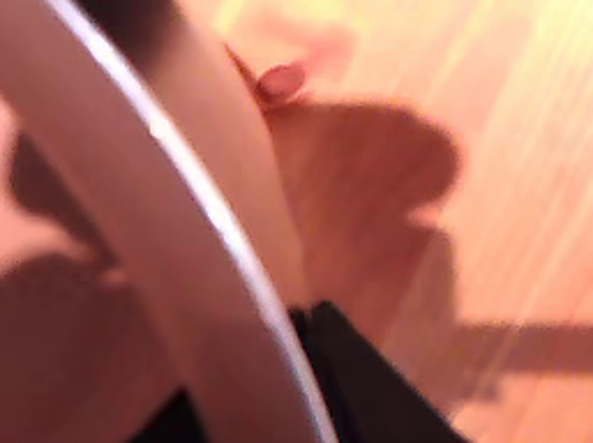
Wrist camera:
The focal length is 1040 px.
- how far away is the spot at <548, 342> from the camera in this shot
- The spot at <548, 342> sits about 13.8 inches away.
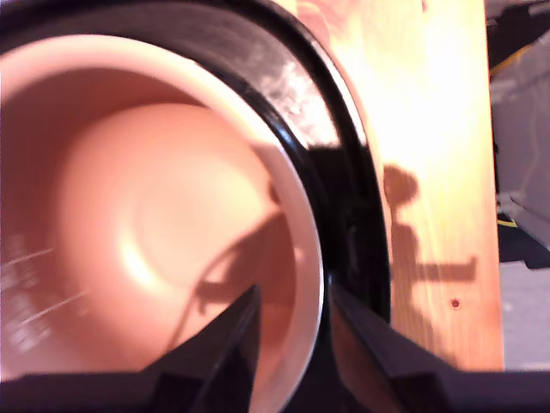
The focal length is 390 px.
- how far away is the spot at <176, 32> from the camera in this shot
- The spot at <176, 32> sits about 5.9 inches away.
